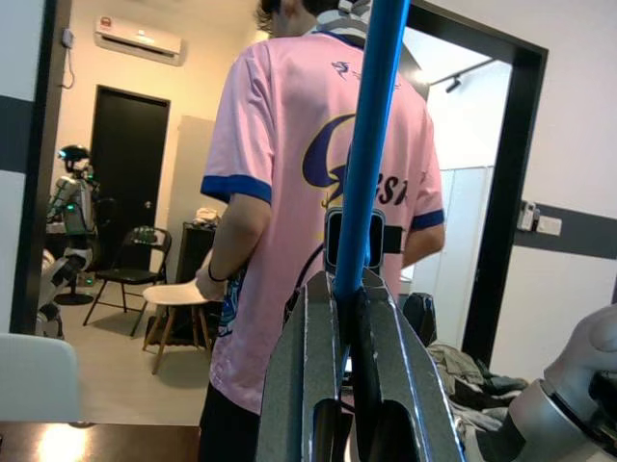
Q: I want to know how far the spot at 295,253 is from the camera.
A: approximately 73.3 centimetres
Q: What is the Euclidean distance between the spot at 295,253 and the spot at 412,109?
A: approximately 41.3 centimetres
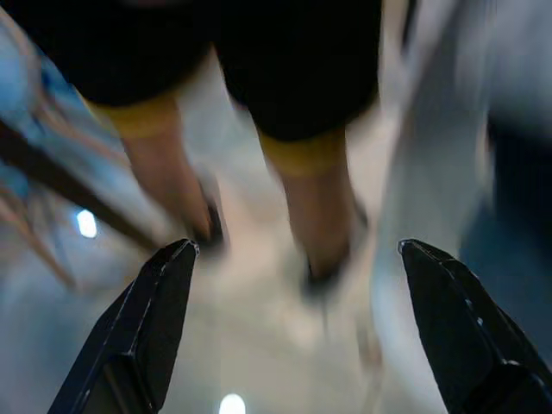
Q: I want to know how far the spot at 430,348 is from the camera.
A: approximately 9.1 centimetres
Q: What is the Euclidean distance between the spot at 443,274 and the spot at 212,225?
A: approximately 70.1 centimetres
